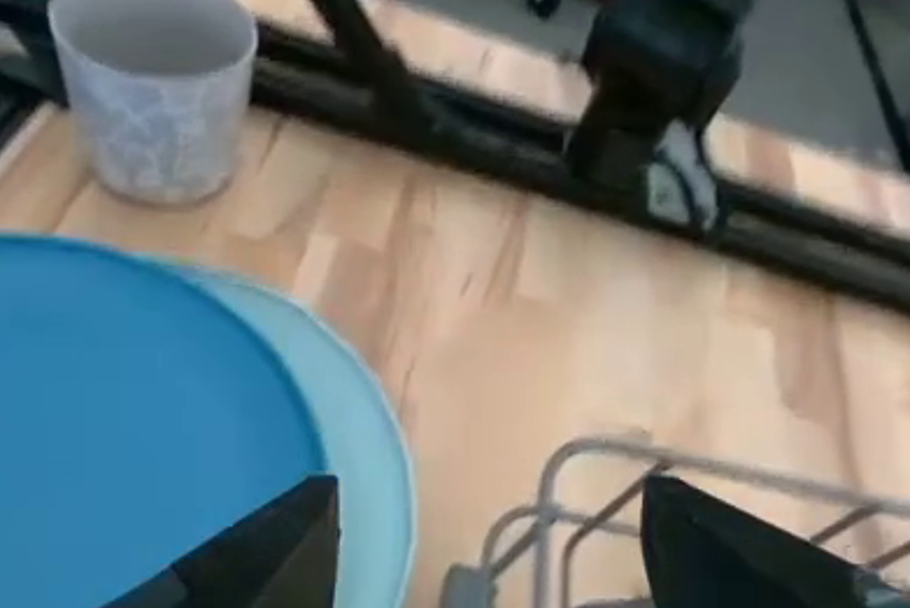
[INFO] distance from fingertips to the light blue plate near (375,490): 25.8 centimetres.
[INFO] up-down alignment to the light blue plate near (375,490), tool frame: Down by 12.5 centimetres.
